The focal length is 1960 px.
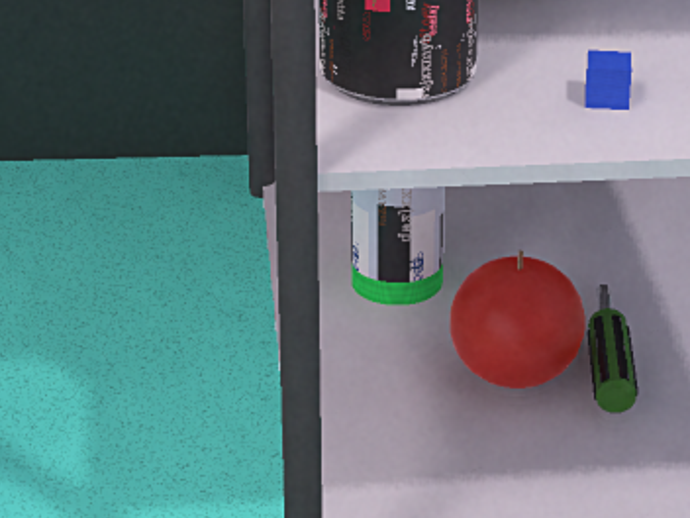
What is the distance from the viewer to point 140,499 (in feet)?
3.179

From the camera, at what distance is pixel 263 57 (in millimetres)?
1181

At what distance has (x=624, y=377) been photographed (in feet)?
3.288

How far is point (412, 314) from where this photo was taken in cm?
109.6

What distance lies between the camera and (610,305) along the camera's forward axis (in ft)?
3.533

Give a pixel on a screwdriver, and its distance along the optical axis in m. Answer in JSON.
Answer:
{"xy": [610, 356], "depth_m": 1.020}

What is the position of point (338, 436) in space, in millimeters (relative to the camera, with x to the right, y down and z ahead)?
(-3, 90, 998)

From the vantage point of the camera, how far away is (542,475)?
3.174 feet

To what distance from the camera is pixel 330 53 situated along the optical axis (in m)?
0.809

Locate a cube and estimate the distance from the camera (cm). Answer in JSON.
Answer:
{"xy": [608, 79], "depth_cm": 79.8}

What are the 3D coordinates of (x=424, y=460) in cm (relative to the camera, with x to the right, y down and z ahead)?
(4.0, 10.0, 98.0)

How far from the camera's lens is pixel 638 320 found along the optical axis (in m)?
1.089
